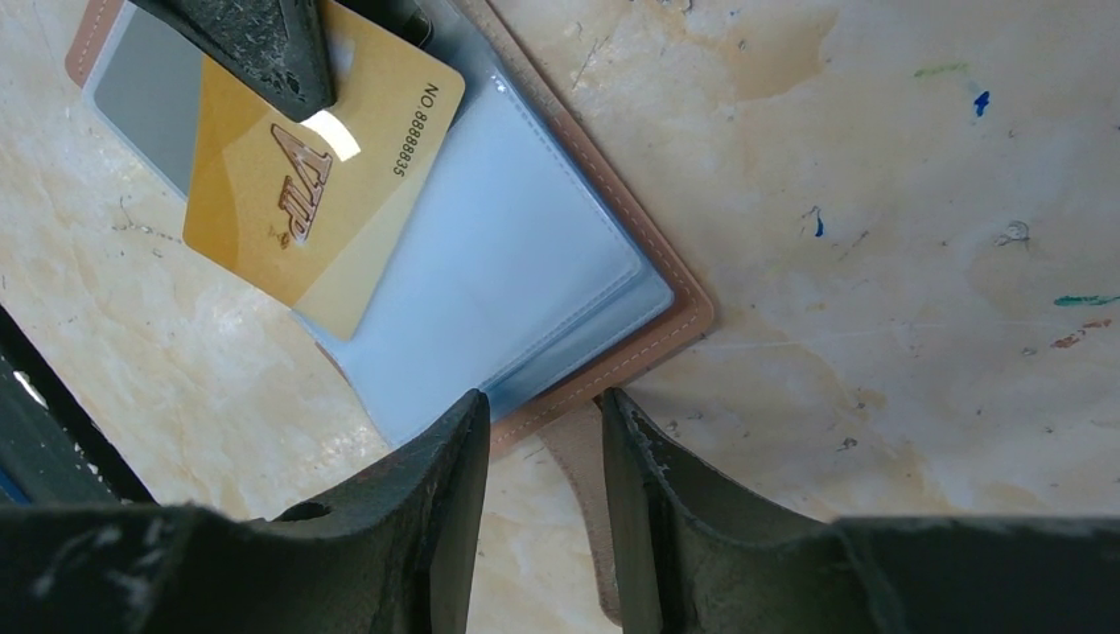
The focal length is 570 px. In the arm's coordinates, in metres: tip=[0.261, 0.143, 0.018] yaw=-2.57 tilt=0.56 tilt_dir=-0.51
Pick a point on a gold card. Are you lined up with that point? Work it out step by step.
Gold card: at (305, 188)
Spot straight below the gripper: (547, 396)
Offset right in the picture ~ -0.060 m
Offset up in the picture ~ 0.053 m
Picture right, in the arm's axes = (cos(yaw), sin(yaw)) = (cos(-2.57), sin(-2.57)) = (-0.841, -0.541)
Picture up, in the arm's axes = (-sin(yaw), cos(yaw)) = (0.541, -0.841)
Move = offset right * picture right + offset up * picture up = -0.060 * (-0.841, -0.541) + 0.053 * (0.541, -0.841) = (0.079, -0.012) m
Target = tip + move = (0.261, 0.143) + (0.079, -0.012) = (0.340, 0.131) m
Length of the move = sqrt(0.079**2 + (-0.012)**2) = 0.080 m
Lined up (within 0.02 m)? 0.080 >= 0.02, so no
